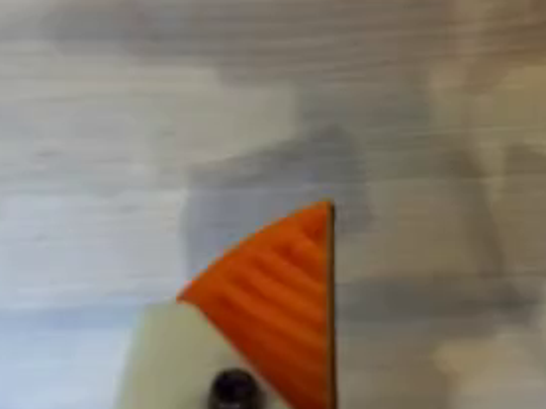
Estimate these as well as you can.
The estimated depth of pixel (475, 103) from the camera is 13.3 in.
The distance of pixel (343, 28) from pixel (366, 50) is about 0.6 in.
Pixel (475, 103) and pixel (149, 12) are 6.1 in apart.
